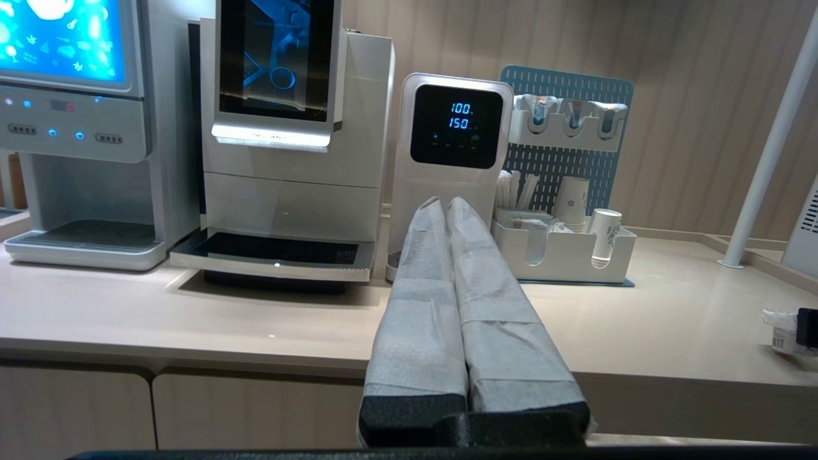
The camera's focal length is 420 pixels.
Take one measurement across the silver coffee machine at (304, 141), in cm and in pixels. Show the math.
Actual size ≈ 29.4 cm
Opposite edges: (202, 130), (385, 151)
Size in the image = sqrt((385 - 202)^2 + (151 - 130)^2) = 184 px
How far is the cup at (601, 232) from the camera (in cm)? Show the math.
Actual size ≈ 10.9 cm
Opposite edges: (592, 264), (609, 209)
Size in the image = sqrt((609 - 592)^2 + (264 - 209)^2) = 58 px
Depth = focal length * actual size / size in the image = 420 * 10.9 / 58 = 78.9 cm
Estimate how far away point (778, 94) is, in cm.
113.0
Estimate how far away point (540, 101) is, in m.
0.751
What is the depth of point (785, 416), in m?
0.575
